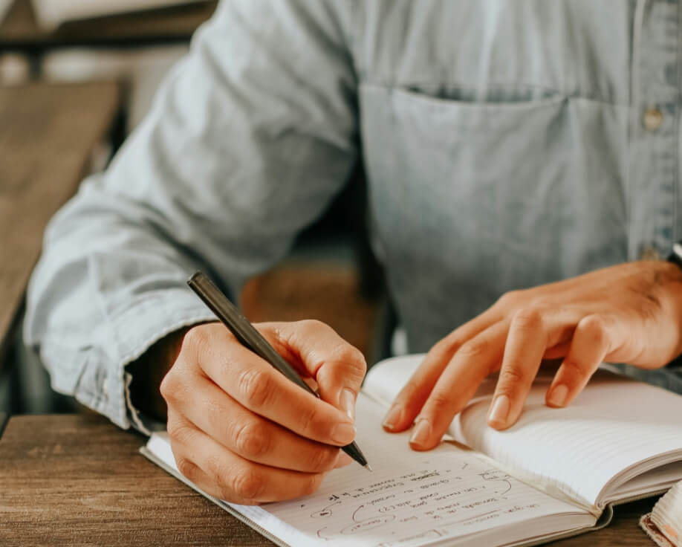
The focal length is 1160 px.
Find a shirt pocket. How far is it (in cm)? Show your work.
Position in the image: (494, 186)
Edge pixels: (369, 175), (623, 200)
Apparent span = sqrt((623 - 369)^2 + (200 - 175)^2) = 255 px
Real span ≈ 16.5 cm
Distance = focal length * real span / apparent span = 1160 * 16.5 / 255 = 75.1 cm
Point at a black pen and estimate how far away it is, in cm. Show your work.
Position in the image: (254, 340)
Edge pixels: (193, 276), (370, 470)
Apparent span = sqrt((370 - 193)^2 + (470 - 276)^2) = 263 px
Real span ≈ 10.9 cm
Distance = focal length * real span / apparent span = 1160 * 10.9 / 263 = 48.1 cm
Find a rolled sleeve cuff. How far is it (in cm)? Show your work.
Position in the image: (118, 351)
Edge pixels: (66, 393), (192, 293)
Apparent span = sqrt((192 - 66)^2 + (393 - 293)^2) = 161 px
Real span ≈ 8.1 cm
Distance = focal length * real span / apparent span = 1160 * 8.1 / 161 = 58.4 cm
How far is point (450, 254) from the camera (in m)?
0.769
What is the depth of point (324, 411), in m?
0.458
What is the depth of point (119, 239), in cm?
67.6
